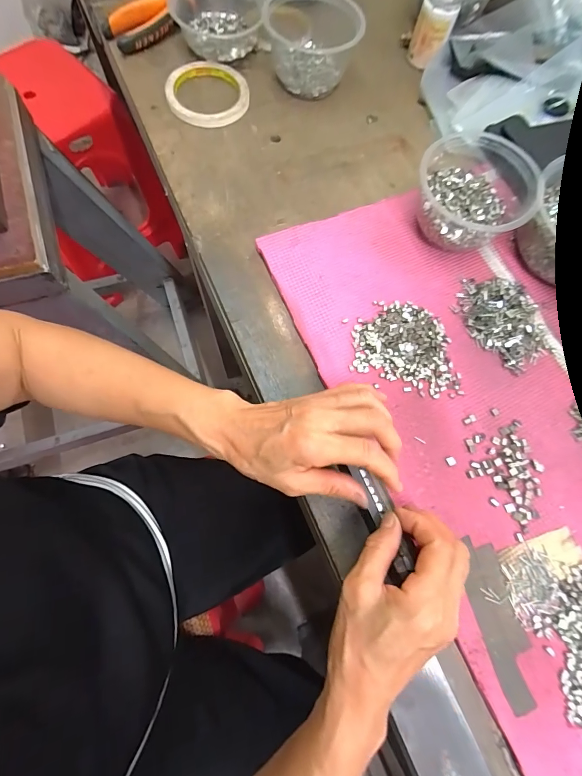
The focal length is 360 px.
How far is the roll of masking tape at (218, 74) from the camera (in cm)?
43.9
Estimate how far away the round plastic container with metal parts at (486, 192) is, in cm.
37.1
